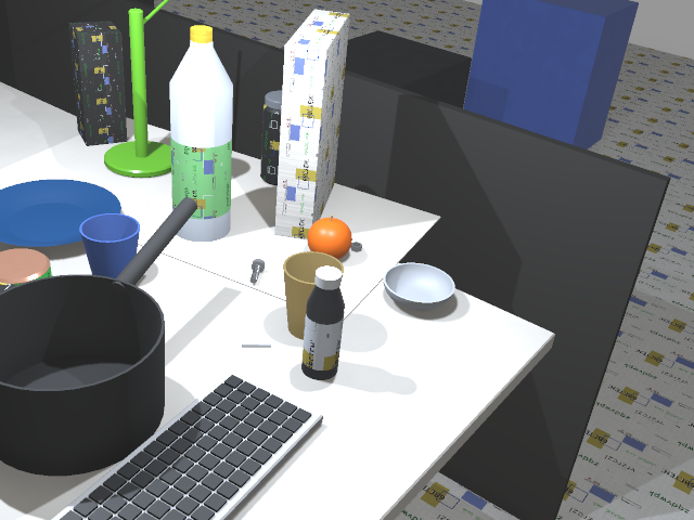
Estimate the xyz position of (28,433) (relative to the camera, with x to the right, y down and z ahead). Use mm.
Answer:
(-309, 169, 781)

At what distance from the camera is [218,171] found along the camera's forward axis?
1168mm

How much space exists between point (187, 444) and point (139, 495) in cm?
7.9

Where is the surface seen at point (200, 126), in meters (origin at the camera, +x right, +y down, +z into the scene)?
(-0.204, -0.186, 1.120)

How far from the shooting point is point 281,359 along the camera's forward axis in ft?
3.295

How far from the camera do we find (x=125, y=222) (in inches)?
44.19

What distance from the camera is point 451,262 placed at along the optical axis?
1.602 meters

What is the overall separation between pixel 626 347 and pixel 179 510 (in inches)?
72.34

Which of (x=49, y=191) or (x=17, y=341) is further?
(x=49, y=191)

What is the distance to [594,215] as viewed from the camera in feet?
4.530

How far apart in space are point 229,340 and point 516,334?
0.385 metres

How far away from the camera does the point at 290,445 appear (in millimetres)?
860

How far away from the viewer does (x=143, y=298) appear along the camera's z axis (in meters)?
0.903

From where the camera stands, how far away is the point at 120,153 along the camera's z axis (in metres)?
1.422

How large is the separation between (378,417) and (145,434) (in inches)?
10.29

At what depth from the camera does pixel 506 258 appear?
4.988 ft

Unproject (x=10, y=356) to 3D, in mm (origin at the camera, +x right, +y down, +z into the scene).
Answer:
(-381, 110, 912)

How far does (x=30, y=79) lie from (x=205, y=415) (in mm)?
1673

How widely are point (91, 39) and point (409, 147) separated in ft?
1.989
